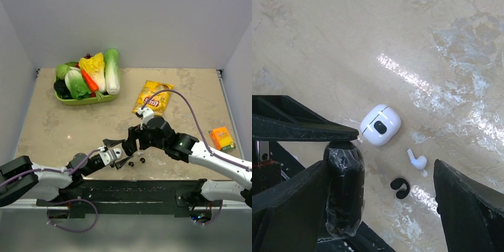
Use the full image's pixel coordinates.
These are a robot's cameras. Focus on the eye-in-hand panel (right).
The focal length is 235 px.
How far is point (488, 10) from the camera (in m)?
0.29
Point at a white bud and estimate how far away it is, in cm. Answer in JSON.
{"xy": [416, 161], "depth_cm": 29.5}
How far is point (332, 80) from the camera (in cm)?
35.6
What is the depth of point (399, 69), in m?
0.32
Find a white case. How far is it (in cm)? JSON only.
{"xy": [379, 125], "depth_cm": 30.1}
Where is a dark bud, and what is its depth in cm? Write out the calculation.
Location: (398, 187)
Opposite edges: (395, 178), (406, 195)
Size in pixels = sqrt((406 - 395)**2 + (195 - 178)**2) = 20 px
True size ~ 2.6 cm
Depth = focal length * true size / size in pixels = 235 * 2.6 / 20 = 30.6 cm
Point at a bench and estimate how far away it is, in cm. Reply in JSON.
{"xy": [473, 63], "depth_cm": 29.2}
